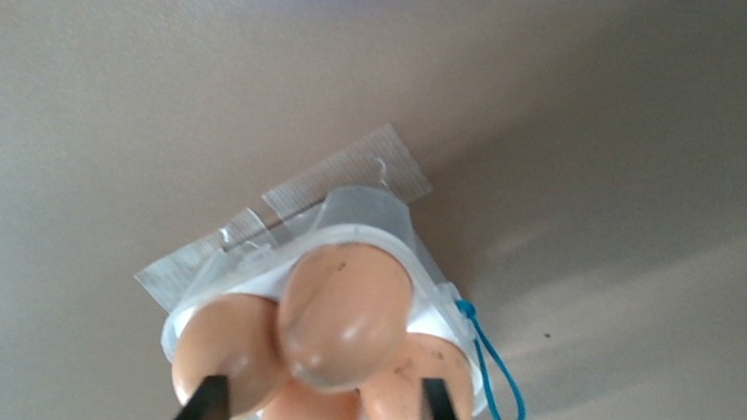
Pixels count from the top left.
Query: How far is the orange-brown egg @ 230,339 displaced sideways from the gripper fingers? Roughly is fine. Spell it out.
Result: Left: three centimetres
Query: Please report the distance between the lens and the orange-brown egg @ 230,339. Roughly is fine. Spell it out.
Result: Sixteen centimetres
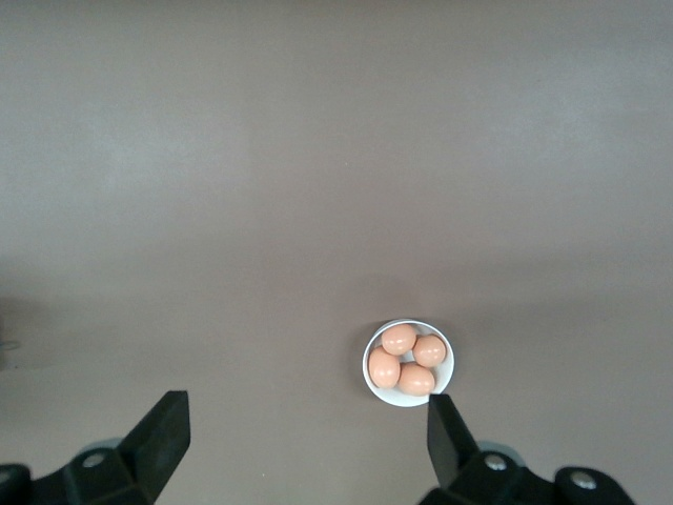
Query: How far is the topmost egg @ 398,339 displaced sideways from the gripper fingers? Roughly is fine. Spell it out.
Result: Right: nine centimetres
Query: Please report the distance between the lens and the topmost egg @ 398,339. Roughly is fine. Spell it out.
Result: Fifty-one centimetres
